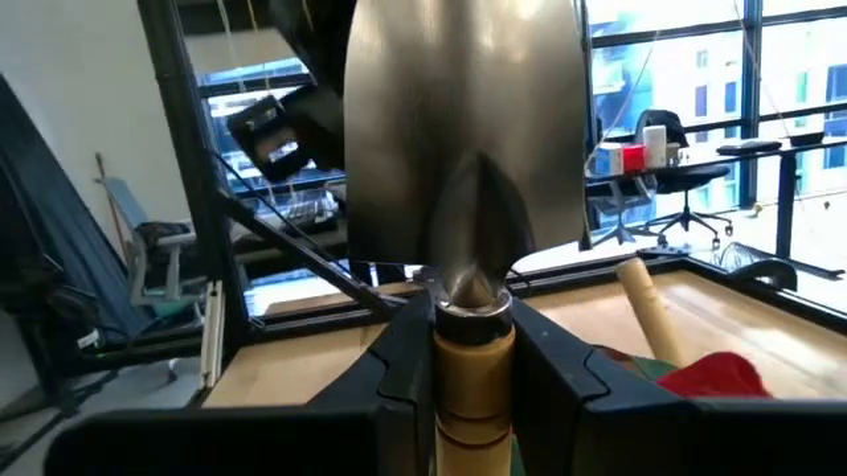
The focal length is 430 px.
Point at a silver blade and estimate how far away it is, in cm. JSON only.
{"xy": [466, 85], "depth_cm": 7.9}
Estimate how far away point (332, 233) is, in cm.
110.8
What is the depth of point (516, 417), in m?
0.09
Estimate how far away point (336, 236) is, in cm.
108.7
